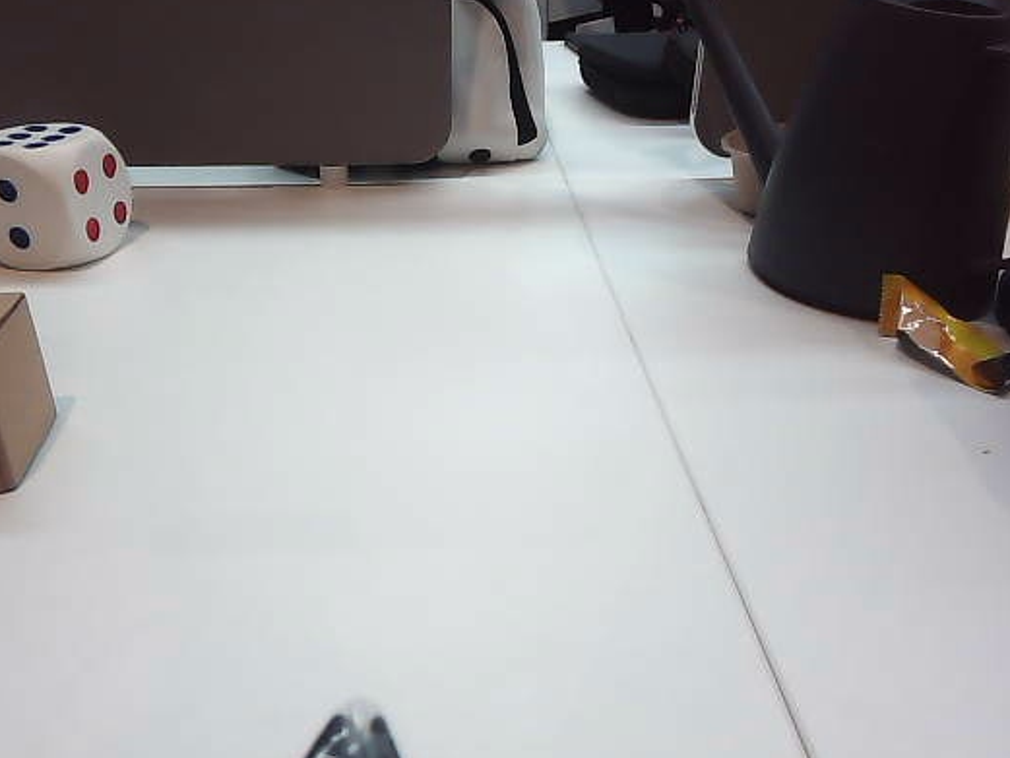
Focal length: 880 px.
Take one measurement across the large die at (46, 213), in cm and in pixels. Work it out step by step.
Physical size ≈ 10.5 cm
Opposite edges: (46, 123), (46, 268)
Apparent size = 268 − 123 = 145 px
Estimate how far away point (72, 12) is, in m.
0.680
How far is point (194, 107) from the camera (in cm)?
71.8
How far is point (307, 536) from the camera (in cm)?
35.4
